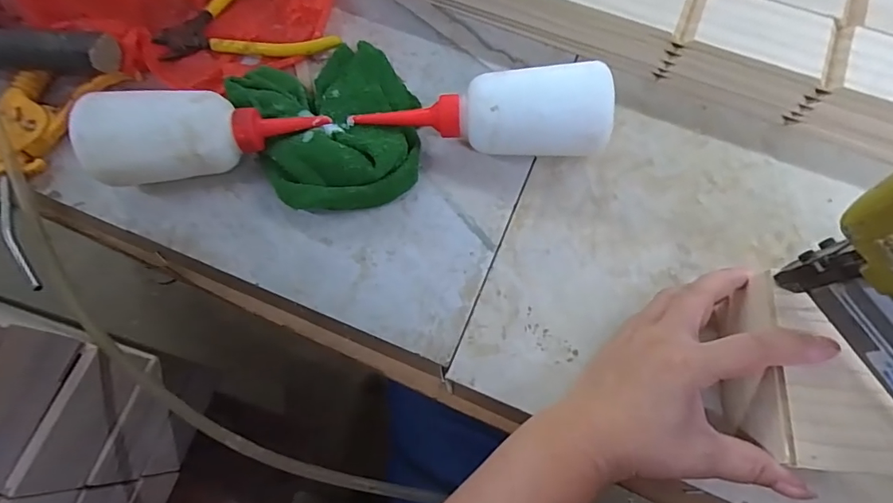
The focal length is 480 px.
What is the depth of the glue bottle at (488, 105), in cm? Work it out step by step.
Opposite edges: (348, 119), (614, 119)
Actual span ≈ 18.4 cm
Span in pixels = 614 - 348 = 266 px
Distance = focal length · actual span / span in pixels = 480 · 18.4 / 266 = 33.2 cm
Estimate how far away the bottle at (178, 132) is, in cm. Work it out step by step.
Opposite edges: (70, 140), (263, 140)
Actual span ≈ 13.4 cm
Span in pixels = 263 - 70 = 193 px
Distance = focal length · actual span / span in pixels = 480 · 13.4 / 193 = 33.3 cm
